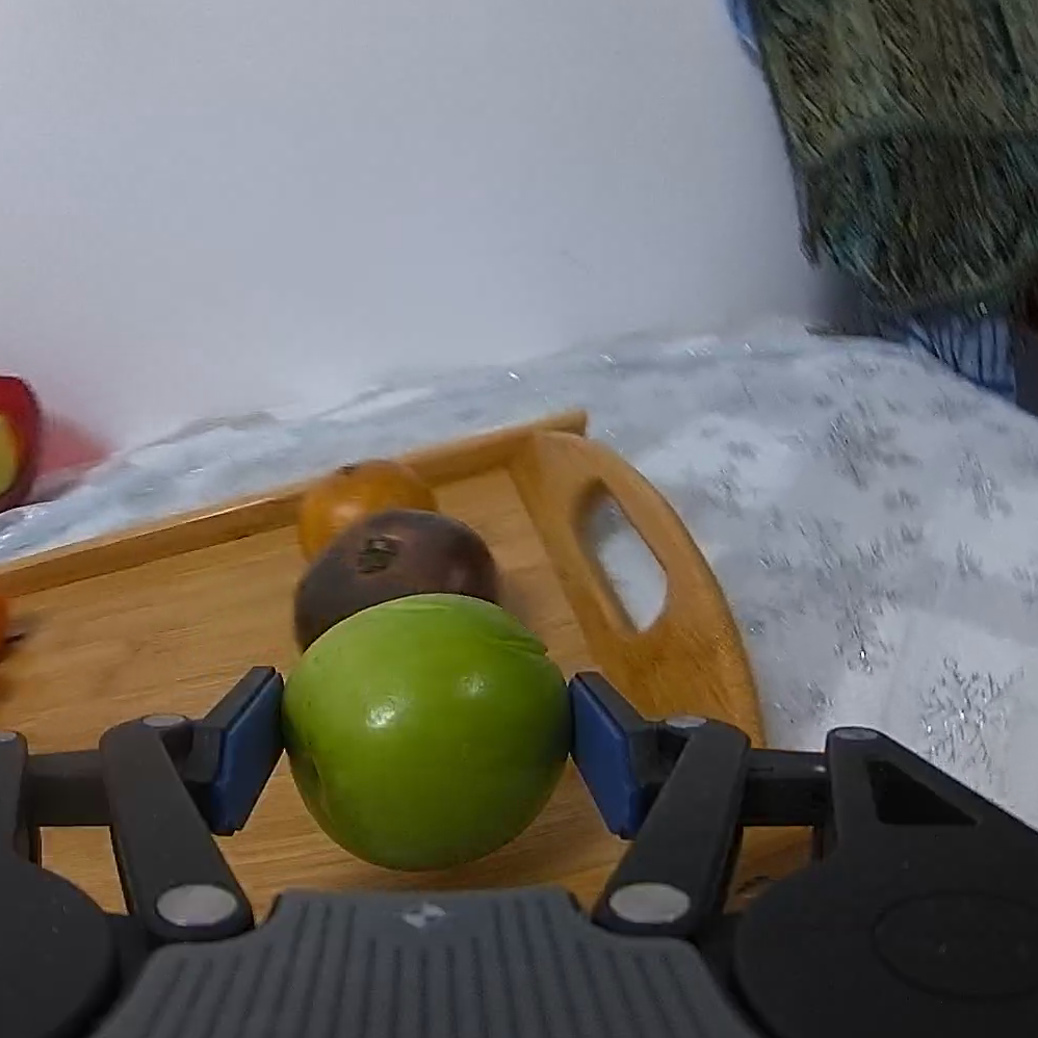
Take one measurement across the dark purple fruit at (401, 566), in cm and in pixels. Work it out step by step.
Real span: about 6.1 cm
Edges: (295, 592), (487, 546)
Span in pixels = sqrt((487 - 295)^2 + (592 - 546)^2) = 197 px
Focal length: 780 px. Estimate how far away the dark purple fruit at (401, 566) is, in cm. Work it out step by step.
Distance from the camera = focal length * real span / span in pixels = 780 * 6.1 / 197 = 24.2 cm
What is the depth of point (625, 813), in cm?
9.7
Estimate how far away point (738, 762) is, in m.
0.084
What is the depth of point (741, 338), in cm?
52.5
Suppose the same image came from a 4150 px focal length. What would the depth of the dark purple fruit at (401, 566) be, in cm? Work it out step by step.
Distance from the camera = focal length * real span / span in pixels = 4150 * 6.1 / 197 = 128.5 cm
